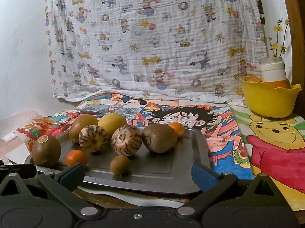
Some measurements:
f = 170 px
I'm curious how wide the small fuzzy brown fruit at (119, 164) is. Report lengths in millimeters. 28 millimeters
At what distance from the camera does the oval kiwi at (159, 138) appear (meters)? 0.263 meters
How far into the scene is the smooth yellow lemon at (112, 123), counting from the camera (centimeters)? 32.4 centimeters
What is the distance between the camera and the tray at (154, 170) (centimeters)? 23.3 centimeters
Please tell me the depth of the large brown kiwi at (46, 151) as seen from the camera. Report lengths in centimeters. 23.1 centimeters
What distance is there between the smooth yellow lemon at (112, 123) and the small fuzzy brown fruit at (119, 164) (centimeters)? 12.1 centimeters
